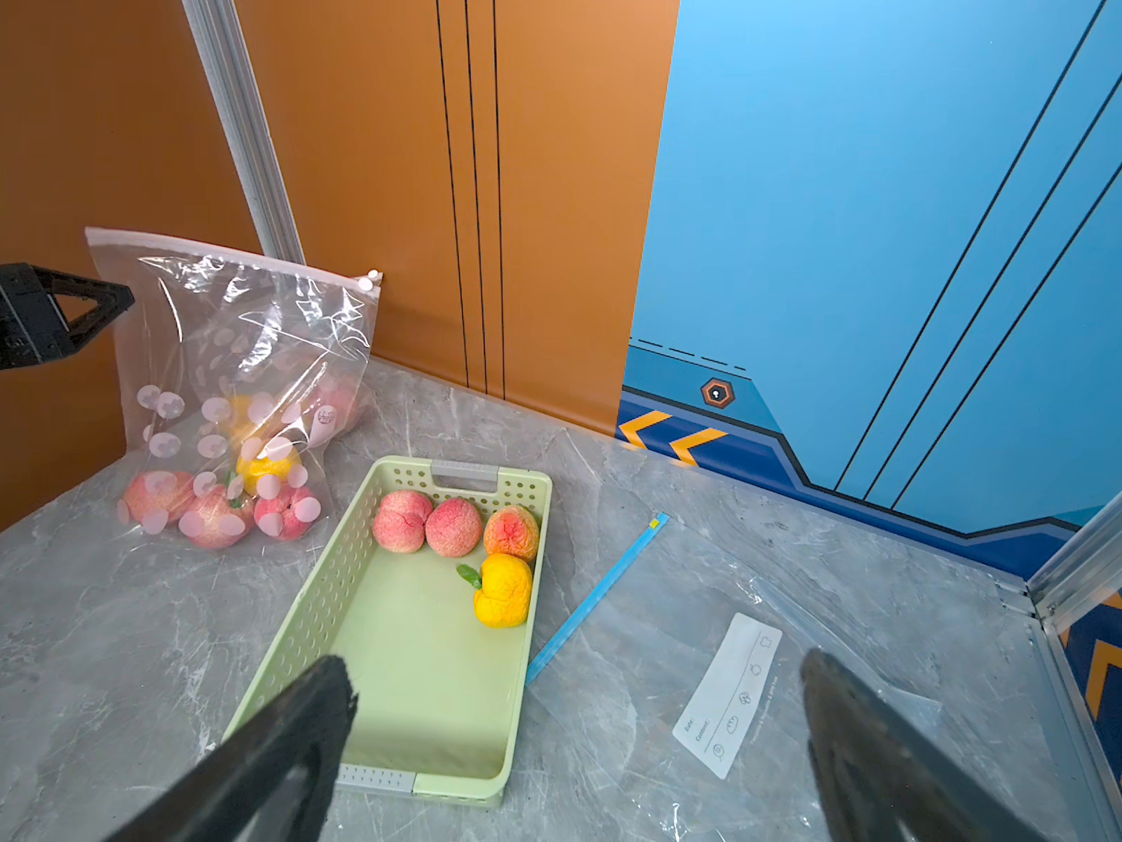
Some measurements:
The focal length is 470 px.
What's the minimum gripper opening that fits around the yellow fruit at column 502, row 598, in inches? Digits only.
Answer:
2.0
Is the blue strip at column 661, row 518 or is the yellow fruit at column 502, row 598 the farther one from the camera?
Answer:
blue strip
